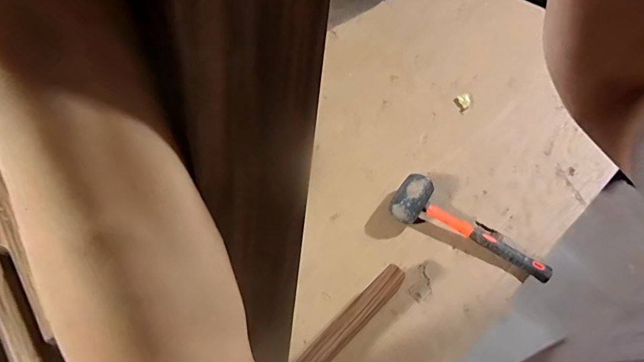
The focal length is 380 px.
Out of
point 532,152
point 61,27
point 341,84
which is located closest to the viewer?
point 61,27

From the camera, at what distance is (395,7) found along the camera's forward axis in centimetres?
151.5

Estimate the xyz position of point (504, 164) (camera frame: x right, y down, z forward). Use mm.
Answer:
(477, -42, 999)

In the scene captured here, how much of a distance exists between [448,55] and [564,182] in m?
0.593

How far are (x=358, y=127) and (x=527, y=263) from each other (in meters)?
0.534

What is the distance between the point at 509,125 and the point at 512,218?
1.069 ft

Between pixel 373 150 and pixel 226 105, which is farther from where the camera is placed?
pixel 373 150

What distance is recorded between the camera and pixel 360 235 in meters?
0.887

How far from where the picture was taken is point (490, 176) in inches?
38.37

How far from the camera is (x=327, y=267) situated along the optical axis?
0.832 meters

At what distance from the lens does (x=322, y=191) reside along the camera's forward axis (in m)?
0.956

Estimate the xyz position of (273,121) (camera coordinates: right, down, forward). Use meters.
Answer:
(-0.025, -0.031, 0.199)

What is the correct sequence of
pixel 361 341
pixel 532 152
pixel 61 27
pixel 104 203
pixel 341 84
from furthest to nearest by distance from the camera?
pixel 341 84 → pixel 532 152 → pixel 361 341 → pixel 104 203 → pixel 61 27

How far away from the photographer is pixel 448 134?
1.058m

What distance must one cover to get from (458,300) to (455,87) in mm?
701

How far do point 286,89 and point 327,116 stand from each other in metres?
0.907

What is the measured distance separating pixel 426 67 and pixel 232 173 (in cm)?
120.3

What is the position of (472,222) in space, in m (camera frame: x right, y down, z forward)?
(0.352, 0.098, 0.896)

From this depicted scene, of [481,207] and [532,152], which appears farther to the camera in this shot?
[532,152]

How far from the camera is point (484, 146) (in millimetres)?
1035

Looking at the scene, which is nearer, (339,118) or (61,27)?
(61,27)

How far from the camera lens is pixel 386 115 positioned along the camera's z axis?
43.95 inches

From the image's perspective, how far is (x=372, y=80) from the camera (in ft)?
4.067
